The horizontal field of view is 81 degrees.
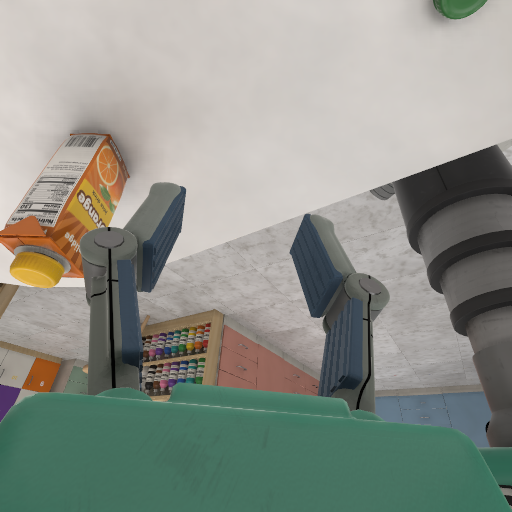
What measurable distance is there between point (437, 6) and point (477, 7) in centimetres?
1.9

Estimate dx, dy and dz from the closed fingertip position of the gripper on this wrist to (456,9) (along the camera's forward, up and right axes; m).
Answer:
(0.027, 0.118, 0.109)

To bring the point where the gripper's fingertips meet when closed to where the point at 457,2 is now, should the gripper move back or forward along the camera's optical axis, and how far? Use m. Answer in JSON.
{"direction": "forward", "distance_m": 0.025}

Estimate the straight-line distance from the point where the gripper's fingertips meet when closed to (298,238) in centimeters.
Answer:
2.7

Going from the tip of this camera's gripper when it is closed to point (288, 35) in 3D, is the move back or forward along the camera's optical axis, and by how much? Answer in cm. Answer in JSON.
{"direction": "forward", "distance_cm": 4.9}

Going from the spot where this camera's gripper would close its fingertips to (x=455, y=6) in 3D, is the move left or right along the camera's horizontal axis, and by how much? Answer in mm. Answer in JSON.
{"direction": "right", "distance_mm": 108}

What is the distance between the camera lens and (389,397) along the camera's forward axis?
12.872 feet

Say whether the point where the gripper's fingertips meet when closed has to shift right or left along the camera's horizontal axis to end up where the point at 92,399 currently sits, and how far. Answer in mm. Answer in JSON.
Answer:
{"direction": "left", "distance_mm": 16}

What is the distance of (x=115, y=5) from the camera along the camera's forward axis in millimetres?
168

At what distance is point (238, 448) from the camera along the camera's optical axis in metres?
0.039

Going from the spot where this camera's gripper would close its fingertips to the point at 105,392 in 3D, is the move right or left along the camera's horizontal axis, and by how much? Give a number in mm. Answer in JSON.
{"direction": "left", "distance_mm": 21}

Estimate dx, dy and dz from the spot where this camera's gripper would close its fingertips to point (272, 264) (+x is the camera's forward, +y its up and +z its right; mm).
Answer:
(1557, -57, 99)

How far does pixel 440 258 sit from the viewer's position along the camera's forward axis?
0.395 meters

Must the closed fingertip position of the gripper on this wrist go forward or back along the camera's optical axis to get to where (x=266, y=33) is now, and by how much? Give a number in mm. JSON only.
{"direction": "forward", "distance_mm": 49}

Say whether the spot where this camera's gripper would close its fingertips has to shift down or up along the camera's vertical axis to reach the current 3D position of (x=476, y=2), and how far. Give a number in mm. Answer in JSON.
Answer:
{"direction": "up", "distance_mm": 119}

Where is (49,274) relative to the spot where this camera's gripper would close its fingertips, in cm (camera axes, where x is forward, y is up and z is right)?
(5.4, -2.0, -11.9)

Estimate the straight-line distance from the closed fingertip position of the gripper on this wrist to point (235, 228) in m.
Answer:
0.196

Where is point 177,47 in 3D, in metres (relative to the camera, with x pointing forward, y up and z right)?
(0.184, 0.129, -0.048)
